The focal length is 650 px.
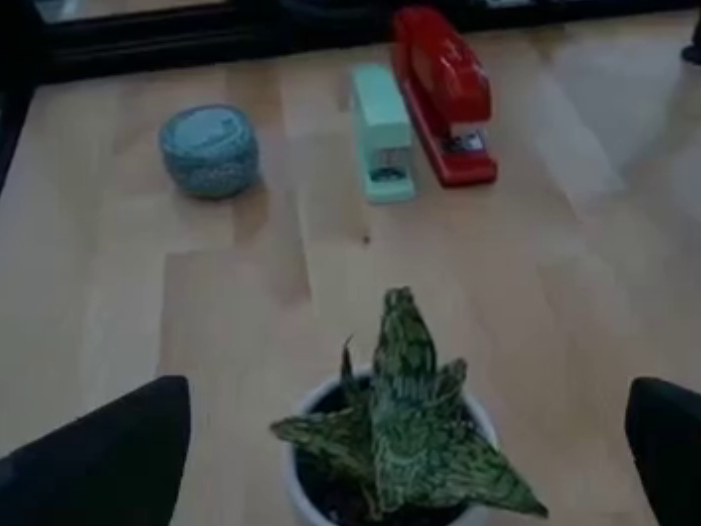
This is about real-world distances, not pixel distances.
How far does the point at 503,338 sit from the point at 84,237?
26.8 cm

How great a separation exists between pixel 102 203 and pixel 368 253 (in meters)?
0.187

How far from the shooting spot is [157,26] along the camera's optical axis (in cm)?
56.8

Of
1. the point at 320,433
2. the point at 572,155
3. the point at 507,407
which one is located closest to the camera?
the point at 320,433

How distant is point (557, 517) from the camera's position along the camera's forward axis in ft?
0.889

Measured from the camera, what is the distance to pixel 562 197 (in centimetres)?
42.0

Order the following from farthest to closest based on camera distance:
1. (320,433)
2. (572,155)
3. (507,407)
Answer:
1. (572,155)
2. (507,407)
3. (320,433)

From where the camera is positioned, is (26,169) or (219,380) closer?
(219,380)

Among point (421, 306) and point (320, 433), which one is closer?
point (320, 433)

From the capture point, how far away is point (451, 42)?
17.59 inches

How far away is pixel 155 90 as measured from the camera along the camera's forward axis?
0.535 m

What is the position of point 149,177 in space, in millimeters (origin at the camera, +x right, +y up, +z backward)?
(-141, 60, -454)

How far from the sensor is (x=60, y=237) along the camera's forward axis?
41.5cm

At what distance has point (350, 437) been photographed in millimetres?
215

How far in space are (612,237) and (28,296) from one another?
13.79 inches

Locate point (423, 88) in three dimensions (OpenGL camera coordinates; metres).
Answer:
(0.052, 0.125, -0.471)

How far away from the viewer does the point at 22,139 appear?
0.495 metres

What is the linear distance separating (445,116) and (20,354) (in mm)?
292

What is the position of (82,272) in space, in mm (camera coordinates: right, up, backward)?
(-164, -6, -392)

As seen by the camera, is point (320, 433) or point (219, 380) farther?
point (219, 380)

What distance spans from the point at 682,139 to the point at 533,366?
23.5cm

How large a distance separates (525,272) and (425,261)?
57 millimetres

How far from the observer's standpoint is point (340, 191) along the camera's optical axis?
17.10 inches
